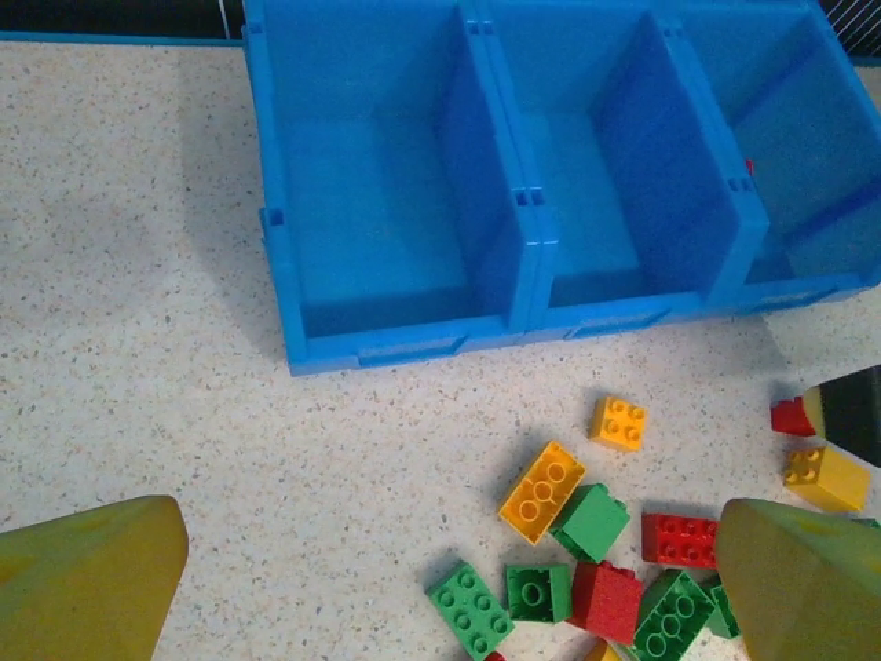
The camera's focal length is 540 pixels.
If the red brick @ <607, 592> were nudged away from the picture's centre line, which way would it travel, left or right?
=> Right
A tight bounding box around the green brick @ <463, 599> must grow to also include the red brick @ <607, 592>. Which side edge has to be pushed outward, the left or right one?
=> Right
